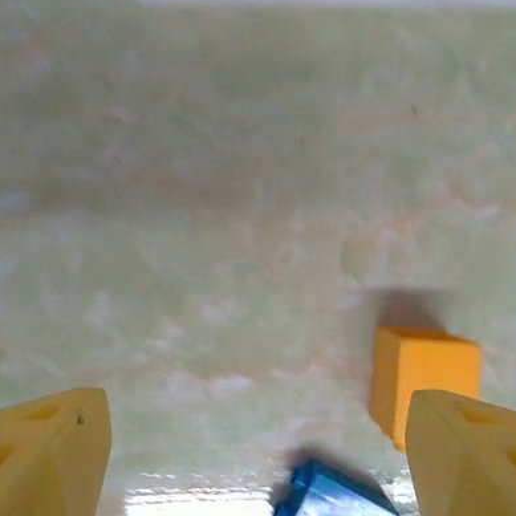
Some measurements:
Sliding the blue brick seen at (332, 506) over to the loose yellow brick seen at (425, 380) would move it in the image in this vertical direction: up.
With the blue brick seen at (332, 506) as the reference, the loose yellow brick seen at (425, 380) lies to the right in the picture.
